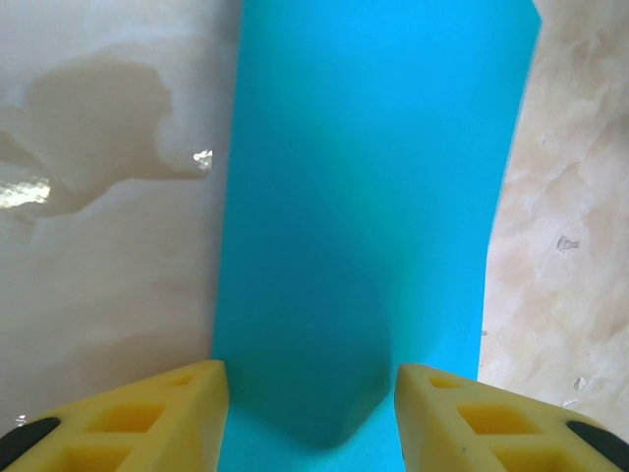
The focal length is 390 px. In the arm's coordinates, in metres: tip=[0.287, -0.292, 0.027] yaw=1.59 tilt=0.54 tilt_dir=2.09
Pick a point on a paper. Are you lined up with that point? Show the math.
Paper: pixel (364, 197)
Going straight down, the gripper lands at: (292, 360)
Gap right in the picture ≈ 0.021 m
Gap up in the picture ≈ 0.043 m
Picture right, in the arm's axes = (cos(yaw), sin(yaw)) = (cos(1.59), sin(1.59)) = (-0.019, 1.000)
Picture up, in the arm's axes = (-sin(yaw), cos(yaw)) = (-1.000, -0.019)
Move = gap right * picture right + gap up * picture up = 0.021 * (-0.019, 1.000) + 0.043 * (-1.000, -0.019) = (-0.043, 0.020) m
Target = tip + move = (0.287, -0.292) + (-0.043, 0.020) = (0.244, -0.272) m
Length of the move = sqrt((-0.043)^2 + 0.020^2) = 0.047 m
Lined up (within 0.02 m)? 0.047 >= 0.02, so no
